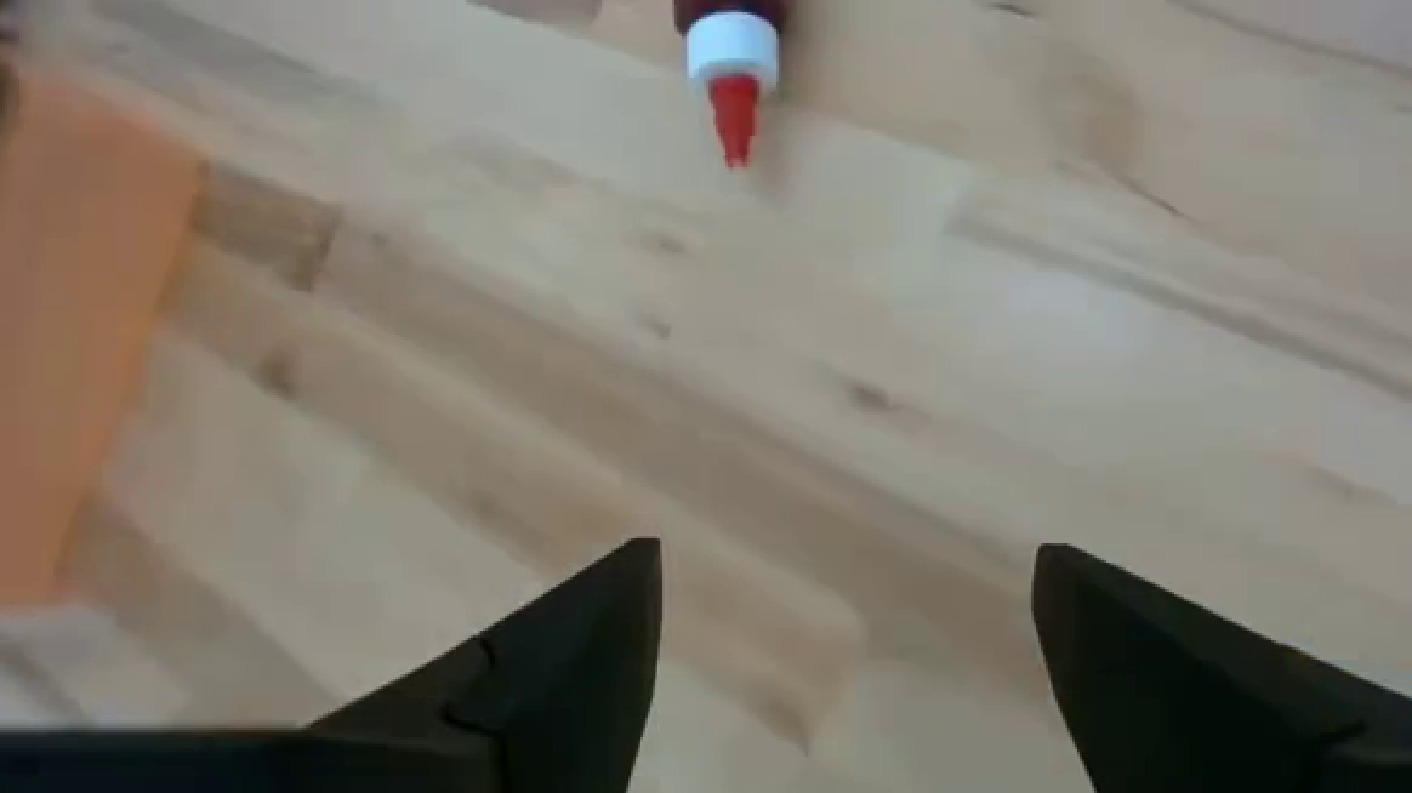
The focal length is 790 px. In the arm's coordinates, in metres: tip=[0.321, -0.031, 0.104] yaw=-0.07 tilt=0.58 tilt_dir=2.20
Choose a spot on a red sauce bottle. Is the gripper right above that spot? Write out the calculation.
Red sauce bottle: at (729, 59)
Going straight down, the gripper lands at: (981, 539)
Offset right in the image ≈ -0.063 m
Offset up in the image ≈ 0.135 m
Image right, in the arm's axes = (cos(yaw), sin(yaw)) = (cos(-0.07), sin(-0.07)) = (0.998, -0.070)
Image up, in the arm's axes = (-sin(yaw), cos(yaw)) = (0.070, 0.998)
Move = offset right × image right + offset up × image up = -0.063 × (0.998, -0.070) + 0.135 × (0.070, 0.998) = (-0.053, 0.139) m
New position = tip + move = (0.321, -0.031) + (-0.053, 0.139) = (0.268, 0.108) m
Distance to move = √((-0.053)² + 0.139²) = 0.149 m
Lined up (within 0.02 m)? 0.149 ≥ 0.02, so no
